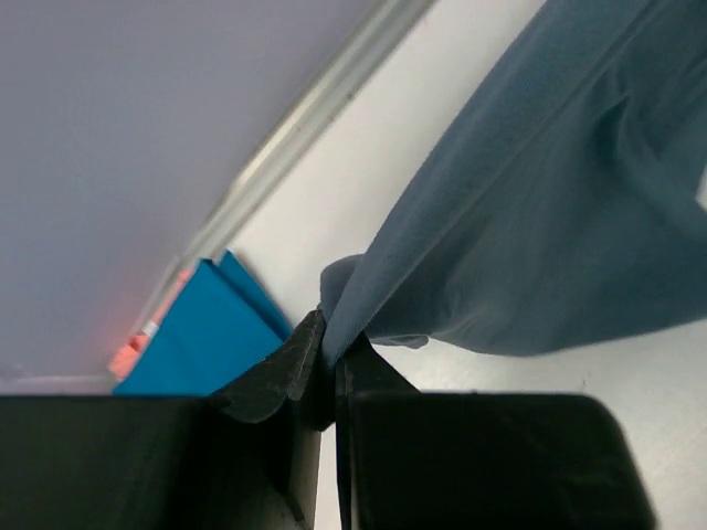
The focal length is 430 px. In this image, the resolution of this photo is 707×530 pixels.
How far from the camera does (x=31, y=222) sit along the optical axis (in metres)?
0.417

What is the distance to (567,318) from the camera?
0.373 m

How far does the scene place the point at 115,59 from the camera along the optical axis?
36.5 cm

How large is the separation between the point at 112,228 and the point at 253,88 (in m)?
0.226

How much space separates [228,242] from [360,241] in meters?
0.192

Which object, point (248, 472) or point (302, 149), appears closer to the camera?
point (248, 472)

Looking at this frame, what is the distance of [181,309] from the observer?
0.548 meters

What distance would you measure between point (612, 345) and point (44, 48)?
54.0 cm

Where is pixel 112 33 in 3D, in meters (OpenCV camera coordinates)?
(-0.194, -0.196, 0.350)

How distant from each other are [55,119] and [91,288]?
0.772 ft

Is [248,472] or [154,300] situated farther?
[154,300]

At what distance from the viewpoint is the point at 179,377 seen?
1.775ft

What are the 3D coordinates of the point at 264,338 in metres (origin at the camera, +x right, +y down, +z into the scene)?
(-0.096, 0.076, 0.492)

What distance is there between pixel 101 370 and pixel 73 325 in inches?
5.34

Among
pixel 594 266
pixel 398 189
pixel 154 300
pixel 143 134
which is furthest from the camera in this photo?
pixel 154 300

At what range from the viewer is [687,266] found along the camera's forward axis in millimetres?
344

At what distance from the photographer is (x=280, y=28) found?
45.5 centimetres

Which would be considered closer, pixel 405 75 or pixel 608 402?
pixel 608 402

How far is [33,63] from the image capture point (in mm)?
328

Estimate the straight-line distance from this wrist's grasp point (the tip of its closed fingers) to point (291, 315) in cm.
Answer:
39.2

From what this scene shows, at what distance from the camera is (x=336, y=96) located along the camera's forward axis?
54.9 centimetres

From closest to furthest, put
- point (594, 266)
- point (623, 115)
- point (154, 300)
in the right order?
point (623, 115) < point (594, 266) < point (154, 300)

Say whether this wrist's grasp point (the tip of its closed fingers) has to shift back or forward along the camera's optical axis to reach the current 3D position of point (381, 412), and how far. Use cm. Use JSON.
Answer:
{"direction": "back", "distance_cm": 11.6}

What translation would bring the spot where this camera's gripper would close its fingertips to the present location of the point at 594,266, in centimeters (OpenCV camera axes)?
(21.0, -2.1, 20.7)

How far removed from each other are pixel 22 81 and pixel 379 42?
1.253ft

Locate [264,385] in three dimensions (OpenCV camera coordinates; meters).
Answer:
(-0.016, 0.022, 0.083)

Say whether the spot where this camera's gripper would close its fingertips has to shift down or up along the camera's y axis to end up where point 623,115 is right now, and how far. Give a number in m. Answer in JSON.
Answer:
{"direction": "up", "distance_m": 0.135}
